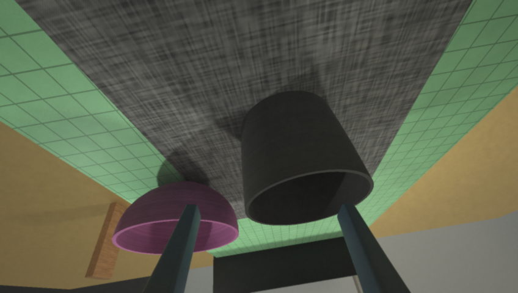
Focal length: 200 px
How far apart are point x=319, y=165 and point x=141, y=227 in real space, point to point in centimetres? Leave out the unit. 31.2
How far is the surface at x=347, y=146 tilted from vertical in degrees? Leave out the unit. 1
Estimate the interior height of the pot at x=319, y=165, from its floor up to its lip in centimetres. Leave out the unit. 9.6
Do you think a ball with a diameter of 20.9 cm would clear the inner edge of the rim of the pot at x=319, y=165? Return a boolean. False
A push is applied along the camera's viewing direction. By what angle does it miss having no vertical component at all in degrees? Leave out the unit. 38
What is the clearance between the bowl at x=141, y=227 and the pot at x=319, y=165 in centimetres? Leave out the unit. 6.1
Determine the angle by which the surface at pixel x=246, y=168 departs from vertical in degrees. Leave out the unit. 1
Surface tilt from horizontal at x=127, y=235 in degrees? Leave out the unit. 83
